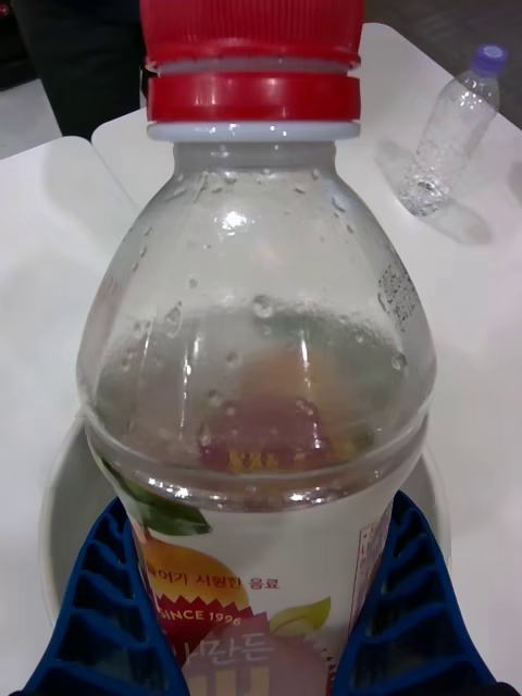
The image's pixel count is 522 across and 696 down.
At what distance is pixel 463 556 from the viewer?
0.422 metres

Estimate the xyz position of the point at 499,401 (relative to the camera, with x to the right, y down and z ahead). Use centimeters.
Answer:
(28.1, 5.8, 49.1)

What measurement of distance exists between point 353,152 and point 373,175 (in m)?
0.054

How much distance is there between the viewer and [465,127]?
0.487 metres

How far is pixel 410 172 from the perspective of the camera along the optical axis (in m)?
0.585

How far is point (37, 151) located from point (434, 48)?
2.195 m

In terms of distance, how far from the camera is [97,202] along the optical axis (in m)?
0.589

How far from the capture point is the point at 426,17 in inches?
85.54

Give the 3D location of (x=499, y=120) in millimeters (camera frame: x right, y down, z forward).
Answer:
(405, -385, 703)

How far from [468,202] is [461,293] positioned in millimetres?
163

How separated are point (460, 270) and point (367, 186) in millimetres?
184

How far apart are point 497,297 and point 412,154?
26.9 centimetres

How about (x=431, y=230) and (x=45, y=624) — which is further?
(x=431, y=230)

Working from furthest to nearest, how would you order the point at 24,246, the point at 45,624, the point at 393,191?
the point at 393,191
the point at 24,246
the point at 45,624

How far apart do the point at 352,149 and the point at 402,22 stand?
207.2cm

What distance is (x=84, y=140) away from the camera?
0.637m

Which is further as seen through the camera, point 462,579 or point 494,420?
point 494,420

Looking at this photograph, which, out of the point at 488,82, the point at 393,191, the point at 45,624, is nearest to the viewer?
the point at 45,624

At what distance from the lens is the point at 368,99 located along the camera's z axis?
716 millimetres

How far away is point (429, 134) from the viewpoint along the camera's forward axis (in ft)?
1.709

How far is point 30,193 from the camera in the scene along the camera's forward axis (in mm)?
592

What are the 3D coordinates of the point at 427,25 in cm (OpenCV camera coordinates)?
(86.8, -165.2, 214.0)
